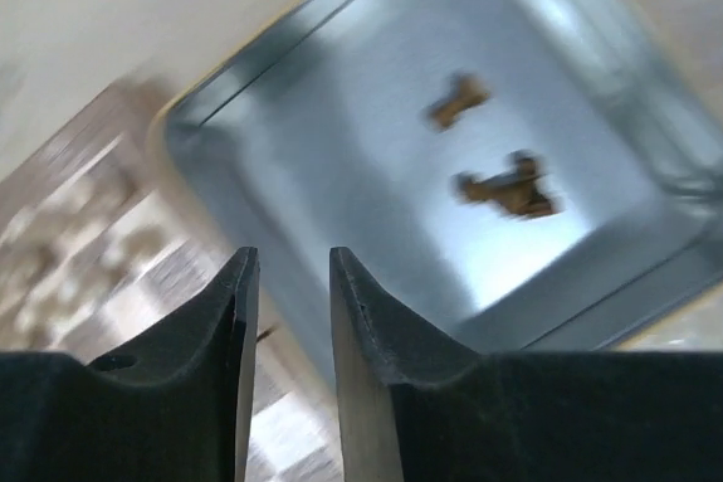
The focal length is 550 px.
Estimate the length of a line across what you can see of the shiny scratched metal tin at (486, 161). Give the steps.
Physical size ≈ 19.8 cm
Edges: (286, 320), (647, 34)
Size in the image = √((647 − 286)² + (320 − 34)²) = 461 px
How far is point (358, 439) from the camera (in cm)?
8.2
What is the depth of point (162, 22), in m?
0.287
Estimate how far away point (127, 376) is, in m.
0.067
